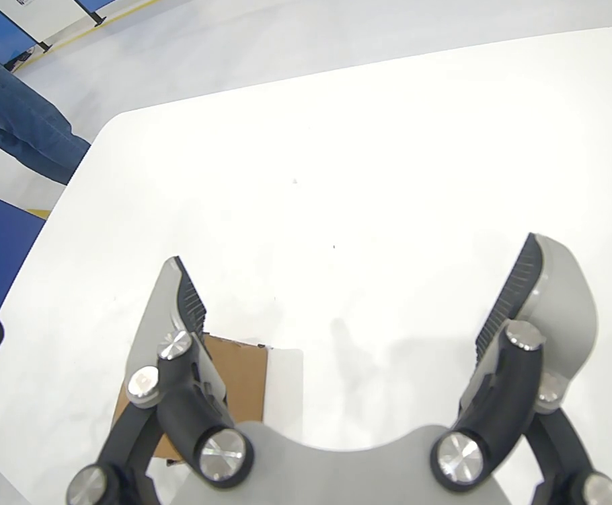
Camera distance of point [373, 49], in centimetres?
Approx. 148.2 centimetres
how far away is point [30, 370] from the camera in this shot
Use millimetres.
Approx. 452 millimetres
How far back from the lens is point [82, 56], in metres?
Approx. 3.561 metres
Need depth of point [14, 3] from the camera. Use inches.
Approx. 141.5 inches
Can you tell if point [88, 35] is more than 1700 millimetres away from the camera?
Yes
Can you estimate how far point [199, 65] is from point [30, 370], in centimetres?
Approx. 228.7 centimetres
